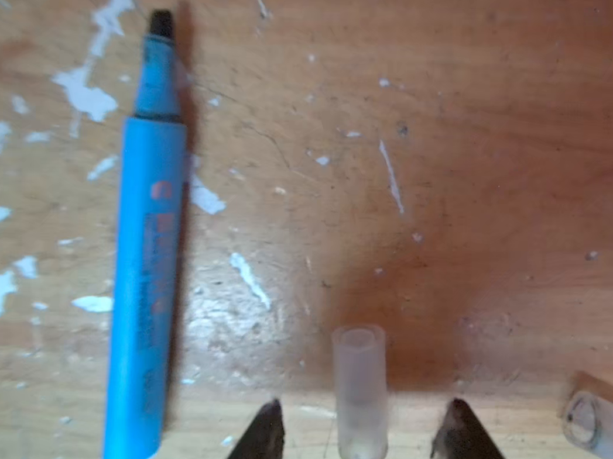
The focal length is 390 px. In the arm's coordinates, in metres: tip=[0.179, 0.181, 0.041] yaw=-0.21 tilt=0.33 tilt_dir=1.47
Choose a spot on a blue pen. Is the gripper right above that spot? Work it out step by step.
Blue pen: pixel (143, 253)
Where the gripper would land: (363, 366)
Error right in the image ≈ -0.058 m
Error up in the image ≈ 0.035 m
Image right, in the arm's axes = (cos(yaw), sin(yaw)) = (cos(-0.21), sin(-0.21)) = (0.978, -0.208)
Image up, in the arm's axes = (-sin(yaw), cos(yaw)) = (0.208, 0.978)
Move = error right × image right + error up × image up = -0.058 × (0.978, -0.208) + 0.035 × (0.208, 0.978) = (-0.049, 0.046) m
Target = tip + move = (0.179, 0.181) + (-0.049, 0.046) = (0.130, 0.227) m
Distance to move = √((-0.049)² + 0.046²) = 0.067 m
Lined up (within 0.02 m)? 0.067 ≥ 0.02, so no
